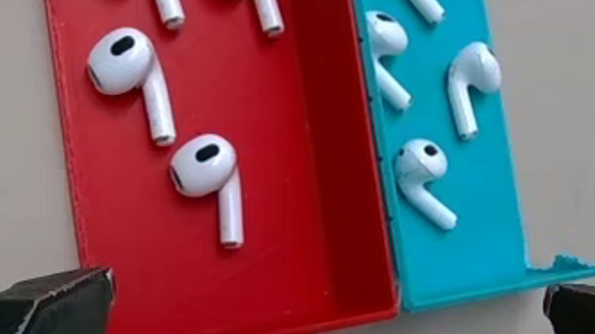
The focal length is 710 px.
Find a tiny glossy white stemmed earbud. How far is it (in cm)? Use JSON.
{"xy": [124, 63], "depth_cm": 17.7}
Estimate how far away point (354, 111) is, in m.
0.189
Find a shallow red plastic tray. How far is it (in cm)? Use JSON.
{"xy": [311, 272], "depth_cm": 20.3}
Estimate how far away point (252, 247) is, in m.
0.196
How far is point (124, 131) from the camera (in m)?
0.185
